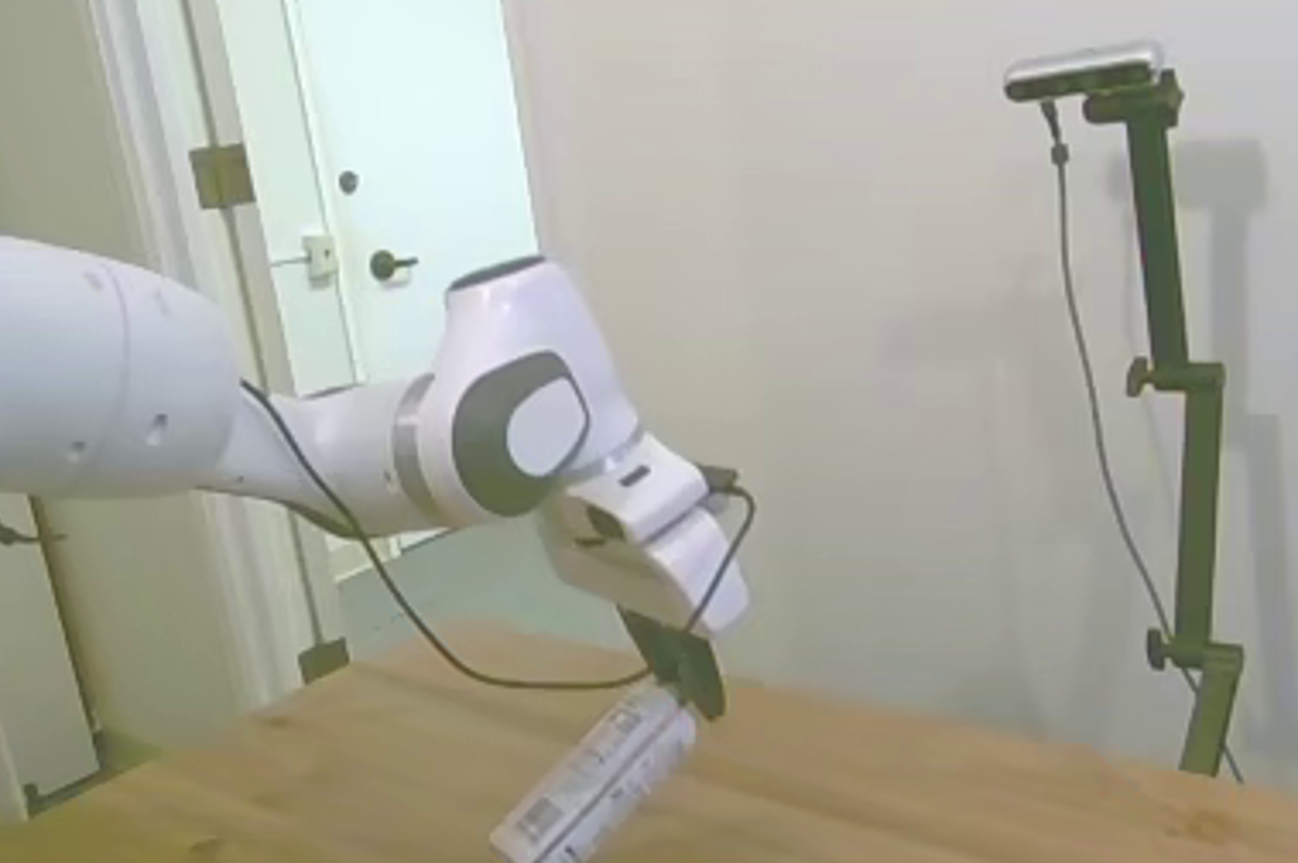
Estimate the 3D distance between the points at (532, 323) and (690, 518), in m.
0.153
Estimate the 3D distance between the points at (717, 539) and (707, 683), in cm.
14.6
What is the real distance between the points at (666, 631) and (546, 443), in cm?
20.0
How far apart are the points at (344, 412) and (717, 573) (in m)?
0.245
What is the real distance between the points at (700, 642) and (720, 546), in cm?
11.1
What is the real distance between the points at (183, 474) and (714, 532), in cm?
33.6
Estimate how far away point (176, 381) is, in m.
0.574
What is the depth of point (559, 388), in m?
0.781
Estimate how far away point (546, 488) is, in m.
0.773
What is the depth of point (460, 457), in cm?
73.9
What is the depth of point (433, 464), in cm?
74.8
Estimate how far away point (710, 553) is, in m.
0.828
